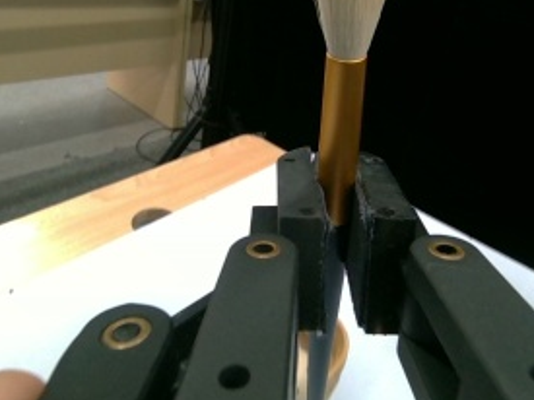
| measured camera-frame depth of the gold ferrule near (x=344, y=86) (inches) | 3 |
